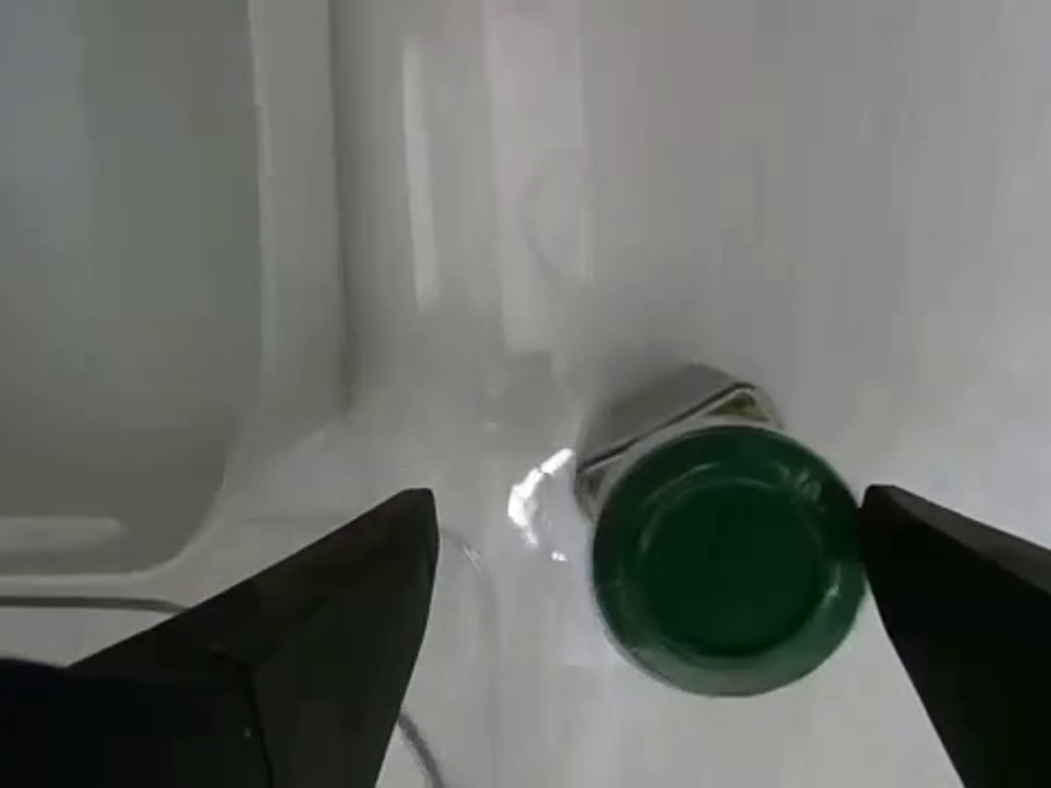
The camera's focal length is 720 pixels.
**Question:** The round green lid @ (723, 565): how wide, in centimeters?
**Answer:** I'd estimate 3.9 cm.

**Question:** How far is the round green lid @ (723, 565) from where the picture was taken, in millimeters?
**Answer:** 105 mm or so.

